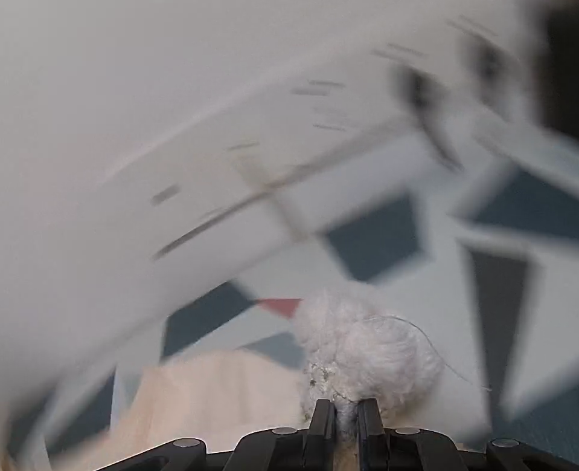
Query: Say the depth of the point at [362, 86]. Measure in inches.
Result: 15.9 inches, roughly.
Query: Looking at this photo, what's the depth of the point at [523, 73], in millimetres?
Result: About 415 millimetres.
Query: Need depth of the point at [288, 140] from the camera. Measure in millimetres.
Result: 414 millimetres from the camera.
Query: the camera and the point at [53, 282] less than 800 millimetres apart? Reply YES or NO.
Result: YES
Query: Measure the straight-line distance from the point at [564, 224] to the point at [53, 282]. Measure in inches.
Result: Roughly 19.4 inches.
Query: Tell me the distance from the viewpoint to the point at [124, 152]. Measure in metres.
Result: Maybe 0.421 metres.
